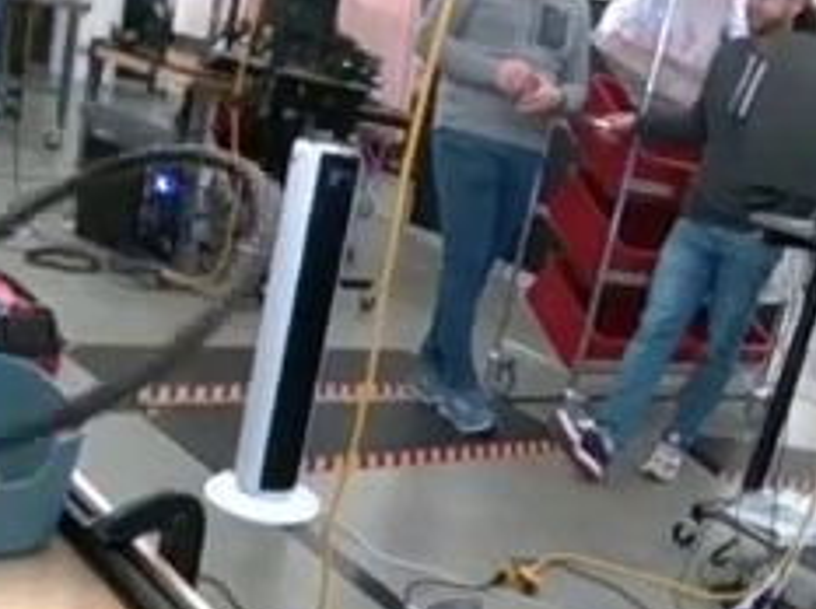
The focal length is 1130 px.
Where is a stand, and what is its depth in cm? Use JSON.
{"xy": [257, 491], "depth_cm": 288.9}
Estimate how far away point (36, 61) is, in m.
5.223
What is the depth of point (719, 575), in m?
3.253
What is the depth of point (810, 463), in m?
3.753
